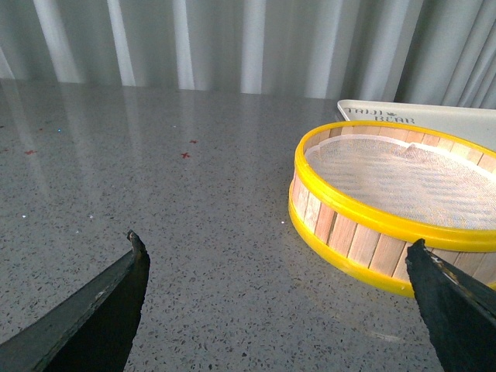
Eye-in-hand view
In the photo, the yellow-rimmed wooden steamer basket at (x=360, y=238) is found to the right of the gripper.
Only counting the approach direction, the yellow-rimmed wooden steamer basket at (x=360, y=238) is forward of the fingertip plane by 10.8 cm.
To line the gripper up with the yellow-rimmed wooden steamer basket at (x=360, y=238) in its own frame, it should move 7.8 cm right and 8.0 cm down.
